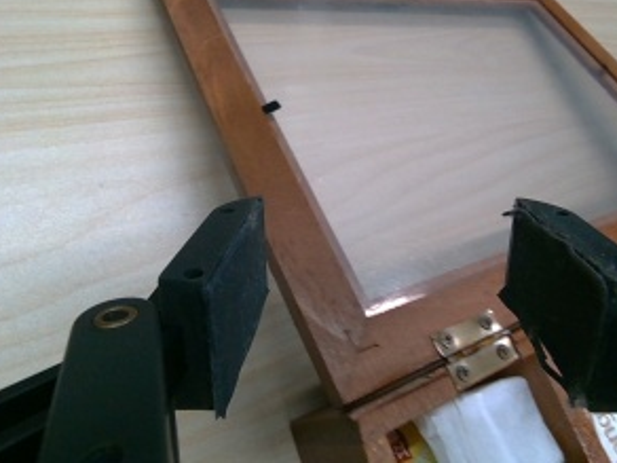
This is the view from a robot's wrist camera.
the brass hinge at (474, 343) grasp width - 1.6 cm.
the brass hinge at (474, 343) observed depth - 13.0 cm.
